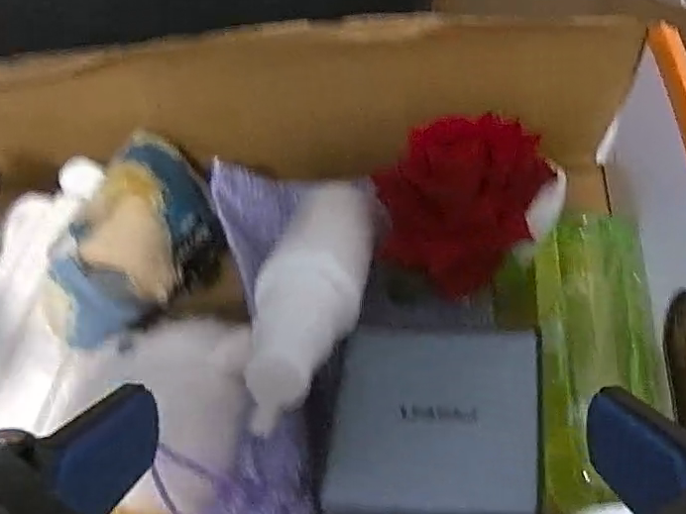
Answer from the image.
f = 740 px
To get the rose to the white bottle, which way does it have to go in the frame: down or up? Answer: Down.
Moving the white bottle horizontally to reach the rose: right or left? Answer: Right.
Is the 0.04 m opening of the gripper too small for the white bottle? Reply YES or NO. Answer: NO.
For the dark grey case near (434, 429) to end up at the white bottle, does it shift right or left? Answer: Left.
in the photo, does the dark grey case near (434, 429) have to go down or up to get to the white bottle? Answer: Up.
